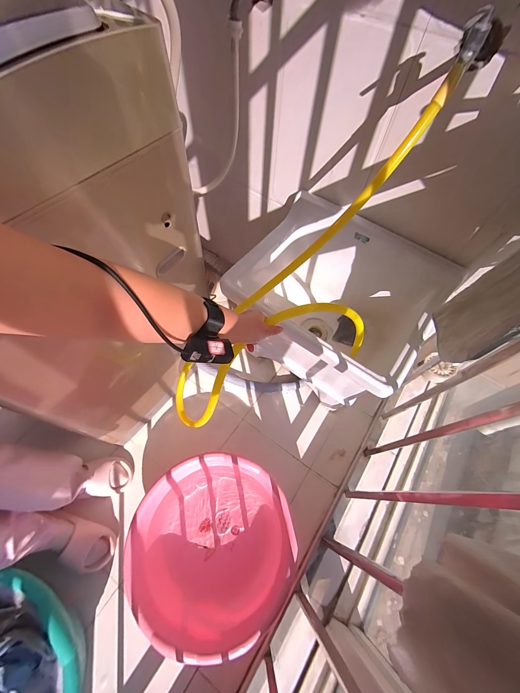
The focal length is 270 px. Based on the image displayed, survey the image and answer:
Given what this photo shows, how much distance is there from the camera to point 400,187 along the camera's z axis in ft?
2.272

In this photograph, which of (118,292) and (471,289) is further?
(471,289)

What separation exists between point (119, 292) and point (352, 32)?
70.7cm

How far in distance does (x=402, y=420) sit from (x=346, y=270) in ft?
1.754

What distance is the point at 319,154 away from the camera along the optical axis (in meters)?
0.764

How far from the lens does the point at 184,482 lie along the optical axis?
2.919ft

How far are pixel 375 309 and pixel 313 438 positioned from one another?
0.514 meters

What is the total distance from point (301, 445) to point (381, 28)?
42.70 inches

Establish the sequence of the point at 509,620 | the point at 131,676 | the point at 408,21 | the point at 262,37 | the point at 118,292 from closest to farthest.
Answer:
the point at 509,620
the point at 118,292
the point at 408,21
the point at 262,37
the point at 131,676

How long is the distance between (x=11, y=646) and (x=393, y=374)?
1.034 metres

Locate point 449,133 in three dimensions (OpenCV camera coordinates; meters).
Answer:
(0.396, -0.444, 0.571)

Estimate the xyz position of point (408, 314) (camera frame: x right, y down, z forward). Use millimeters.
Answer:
(473, -102, 873)

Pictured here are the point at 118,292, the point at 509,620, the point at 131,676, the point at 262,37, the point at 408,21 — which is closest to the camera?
the point at 509,620

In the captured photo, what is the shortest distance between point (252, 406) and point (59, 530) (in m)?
0.674

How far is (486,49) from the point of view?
470 millimetres

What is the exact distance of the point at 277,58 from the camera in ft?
2.149

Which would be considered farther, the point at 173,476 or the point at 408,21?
the point at 173,476

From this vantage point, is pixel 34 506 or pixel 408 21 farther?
pixel 34 506

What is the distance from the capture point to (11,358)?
1.416 feet

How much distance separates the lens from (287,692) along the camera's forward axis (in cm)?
61.8

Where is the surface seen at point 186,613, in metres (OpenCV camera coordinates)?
(-0.193, 0.702, 0.719)

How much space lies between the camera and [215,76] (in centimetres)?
72.5

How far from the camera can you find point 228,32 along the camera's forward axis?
0.586m
